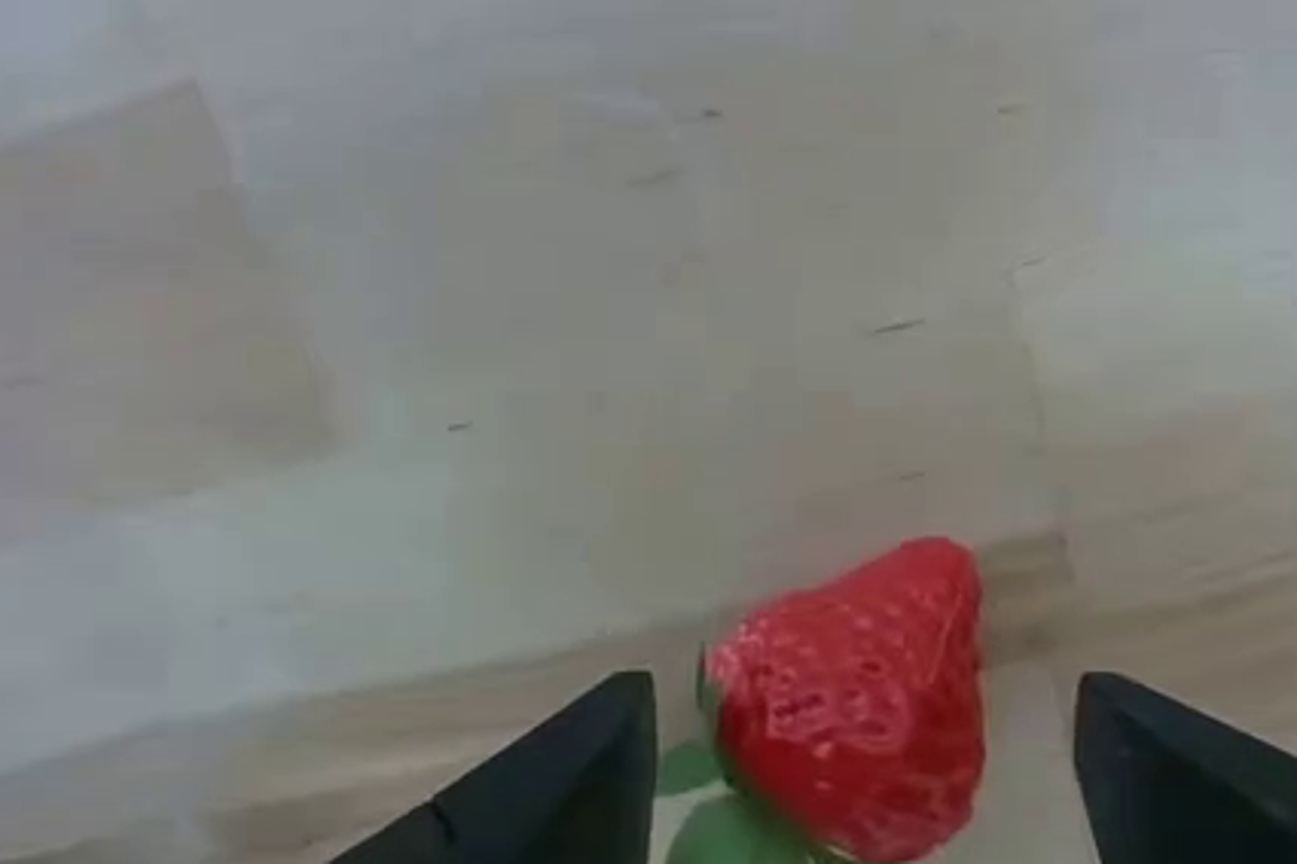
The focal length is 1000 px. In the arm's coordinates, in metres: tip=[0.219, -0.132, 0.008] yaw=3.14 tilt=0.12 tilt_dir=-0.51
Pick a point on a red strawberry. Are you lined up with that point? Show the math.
Red strawberry: at (846, 667)
Where the gripper would land: (894, 714)
Error right in the picture ≈ -0.005 m
Error up in the picture ≈ 0.008 m
Picture right, in the arm's axes = (cos(yaw), sin(yaw)) = (cos(3.14), sin(3.14)) = (-1.000, 0.002)
Picture up, in the arm's axes = (-sin(yaw), cos(yaw)) = (-0.002, -1.000)
Move = error right × picture right + error up × picture up = -0.005 × (-1.000, 0.002) + 0.008 × (-0.002, -1.000) = (0.005, -0.008) m
Goal = tip + move = (0.219, -0.132) + (0.005, -0.008) = (0.224, -0.140) m
Distance to move = √(0.005² + (-0.008)²) = 0.009 m
Lined up (within 0.02 m)? 0.009 < 0.02, so yes
